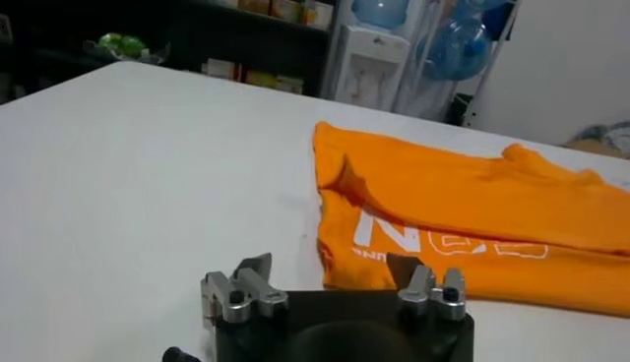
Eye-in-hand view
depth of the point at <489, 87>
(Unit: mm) 1926 millimeters.
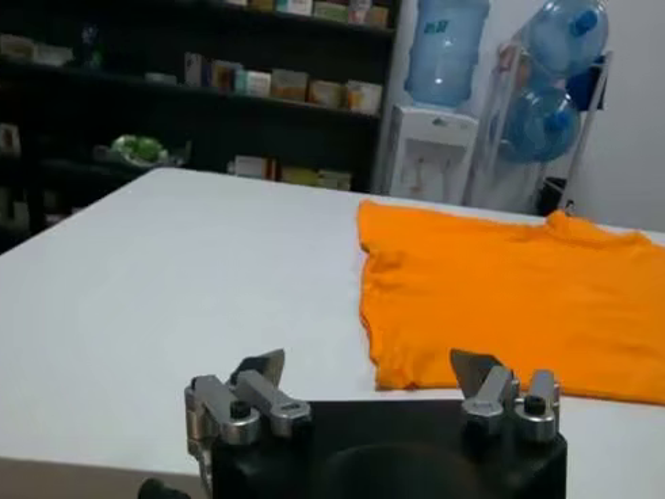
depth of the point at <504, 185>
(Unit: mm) 2067 millimeters.
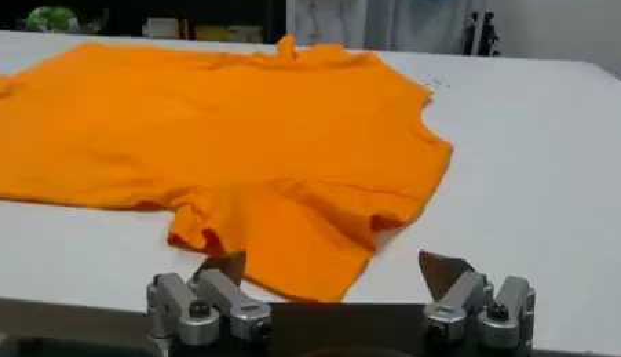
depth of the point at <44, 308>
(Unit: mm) 265 millimeters.
